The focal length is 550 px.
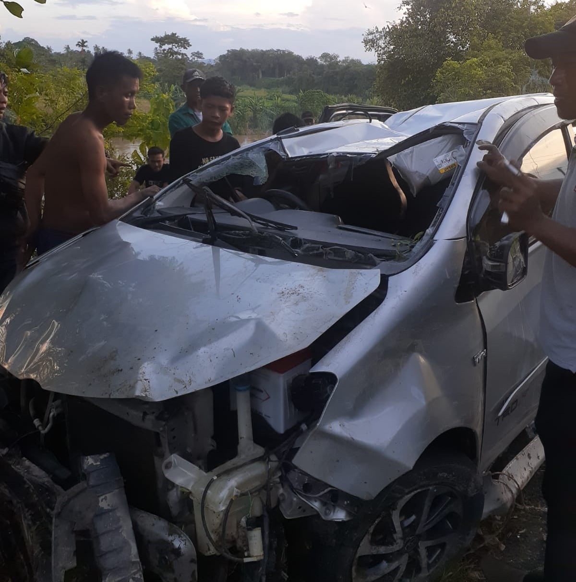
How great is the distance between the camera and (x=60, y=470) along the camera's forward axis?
1.92 meters

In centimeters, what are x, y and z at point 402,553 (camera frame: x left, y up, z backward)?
(-40, -91, -192)

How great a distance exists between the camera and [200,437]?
174 centimetres

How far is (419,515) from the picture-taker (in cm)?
192

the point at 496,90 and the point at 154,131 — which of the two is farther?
the point at 496,90

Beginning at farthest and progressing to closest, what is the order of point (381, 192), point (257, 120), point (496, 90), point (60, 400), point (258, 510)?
point (257, 120)
point (496, 90)
point (381, 192)
point (60, 400)
point (258, 510)

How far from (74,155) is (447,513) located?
8.03 ft

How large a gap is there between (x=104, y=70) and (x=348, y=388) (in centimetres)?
231

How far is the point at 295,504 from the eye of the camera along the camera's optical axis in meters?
1.65

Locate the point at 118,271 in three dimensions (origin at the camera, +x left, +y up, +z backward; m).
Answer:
(0.66, 0.08, -2.16)

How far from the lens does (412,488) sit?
180 centimetres

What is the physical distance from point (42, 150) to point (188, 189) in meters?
1.07

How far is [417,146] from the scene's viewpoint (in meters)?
2.74

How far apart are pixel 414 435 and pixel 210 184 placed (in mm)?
1974

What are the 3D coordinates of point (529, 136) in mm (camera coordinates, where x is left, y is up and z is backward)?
(-1057, 677, -2424)

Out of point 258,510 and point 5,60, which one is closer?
point 258,510

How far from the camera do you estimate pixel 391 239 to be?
2303 millimetres

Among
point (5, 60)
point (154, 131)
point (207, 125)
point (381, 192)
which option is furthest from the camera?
point (154, 131)

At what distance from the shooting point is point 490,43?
17.4 meters

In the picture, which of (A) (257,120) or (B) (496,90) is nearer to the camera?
(B) (496,90)

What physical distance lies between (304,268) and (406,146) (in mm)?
944

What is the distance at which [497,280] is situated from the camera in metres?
1.83

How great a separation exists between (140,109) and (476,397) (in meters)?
7.14
